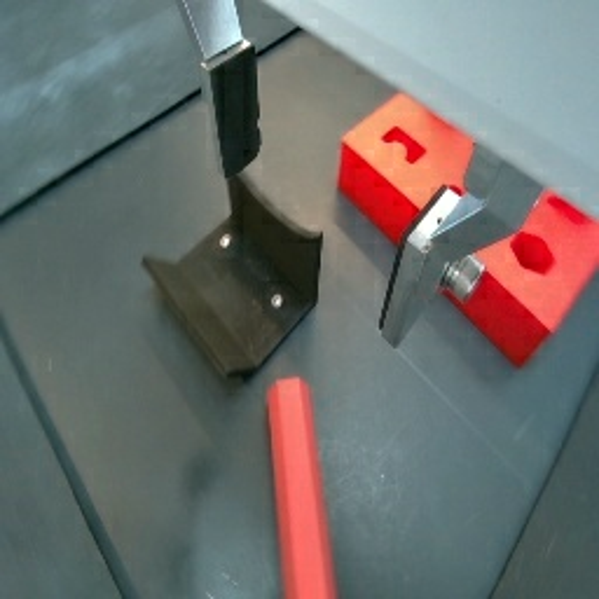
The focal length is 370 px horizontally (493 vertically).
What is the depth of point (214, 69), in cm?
15.4
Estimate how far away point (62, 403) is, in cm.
30.4
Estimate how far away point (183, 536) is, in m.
0.261
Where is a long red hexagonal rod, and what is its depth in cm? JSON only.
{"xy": [307, 555], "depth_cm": 23.1}
